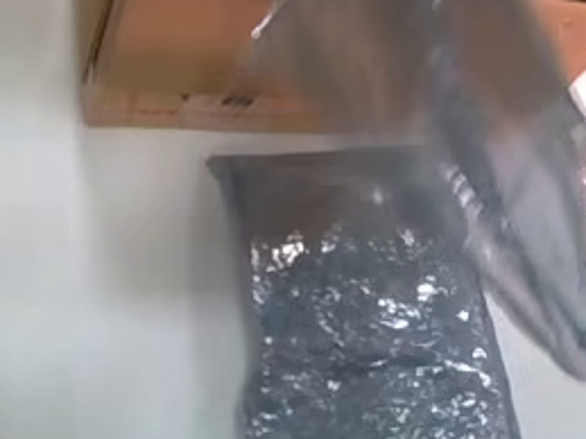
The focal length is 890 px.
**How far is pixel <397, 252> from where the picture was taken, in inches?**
22.0 in

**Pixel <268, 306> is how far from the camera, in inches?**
20.7 in

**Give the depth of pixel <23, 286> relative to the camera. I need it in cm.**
50.9 cm

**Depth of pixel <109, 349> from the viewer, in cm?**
50.7 cm

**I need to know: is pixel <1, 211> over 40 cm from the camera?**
yep

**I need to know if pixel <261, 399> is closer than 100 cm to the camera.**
yep

